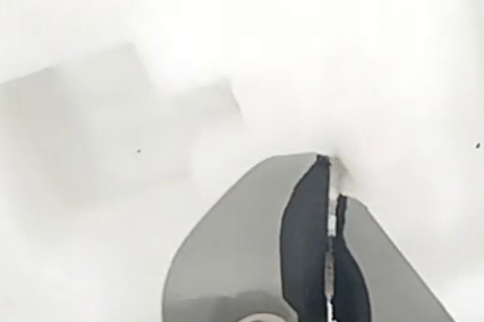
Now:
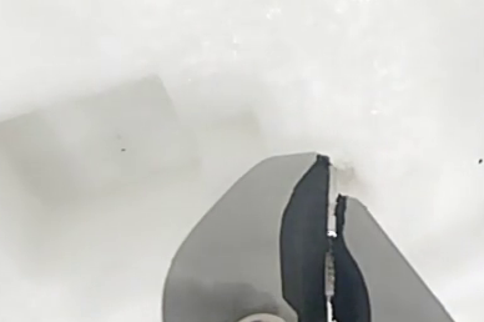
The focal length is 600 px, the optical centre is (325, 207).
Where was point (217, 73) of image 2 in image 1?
[351, 145]
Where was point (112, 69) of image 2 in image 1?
[268, 140]
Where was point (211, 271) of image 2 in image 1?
moved
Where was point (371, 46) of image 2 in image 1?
out of view
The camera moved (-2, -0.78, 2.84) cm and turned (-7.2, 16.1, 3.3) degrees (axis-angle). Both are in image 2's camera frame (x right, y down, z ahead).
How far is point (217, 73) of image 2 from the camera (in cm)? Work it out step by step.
In image 1: (351, 145)
Lens distortion: small
With the camera's turn undone = (351, 145) rotated by (7.2, -16.1, -3.3) degrees = (172, 67)
Shift in x = 172 - 217 = -45 px
Pixels from centre = 172 - 325 = -153 px
Depth = (focal length * move right - pixels from centre * move ahead) / shift = (600 * (-2) - (-153) * 2.84) / (-45) = (-1200 - (-434.52)) / (-45) = -765.48 / (-45) = 17.0 cm
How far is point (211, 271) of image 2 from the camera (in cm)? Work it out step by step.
In image 1: it moved, so can't triangulate
Estimated depth: about 10.4 cm
